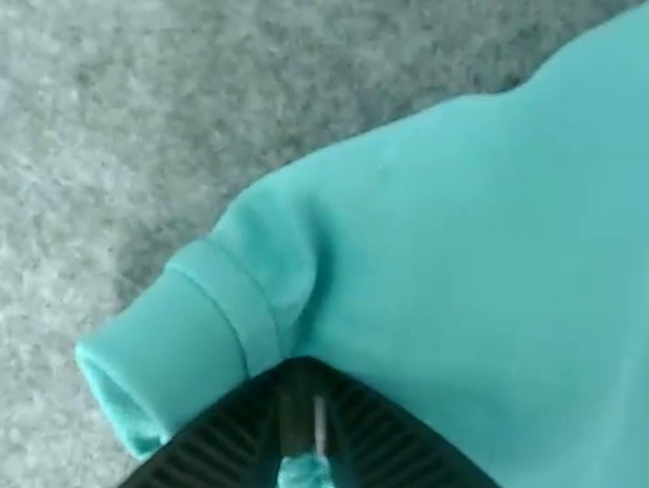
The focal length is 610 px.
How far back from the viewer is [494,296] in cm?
13.1

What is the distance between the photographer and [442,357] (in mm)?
134

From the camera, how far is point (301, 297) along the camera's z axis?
13.0 centimetres

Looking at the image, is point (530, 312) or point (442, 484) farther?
point (530, 312)

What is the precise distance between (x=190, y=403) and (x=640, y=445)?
10.4cm

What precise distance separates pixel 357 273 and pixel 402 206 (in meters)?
0.02

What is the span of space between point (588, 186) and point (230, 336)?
8.1 cm

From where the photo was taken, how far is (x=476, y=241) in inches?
5.11

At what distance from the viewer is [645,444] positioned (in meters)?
0.14

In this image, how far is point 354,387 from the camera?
0.12m

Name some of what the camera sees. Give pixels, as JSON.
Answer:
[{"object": "ribbed sleeve cuff", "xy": [174, 354]}]

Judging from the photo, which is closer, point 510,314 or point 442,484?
point 442,484

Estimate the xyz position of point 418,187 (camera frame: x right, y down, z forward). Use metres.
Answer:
(0.020, -0.012, 0.129)

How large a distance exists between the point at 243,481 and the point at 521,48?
0.11m

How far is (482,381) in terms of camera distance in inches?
5.30

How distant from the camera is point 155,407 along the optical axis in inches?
4.53

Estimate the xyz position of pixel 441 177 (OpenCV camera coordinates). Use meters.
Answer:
(0.025, -0.014, 0.129)
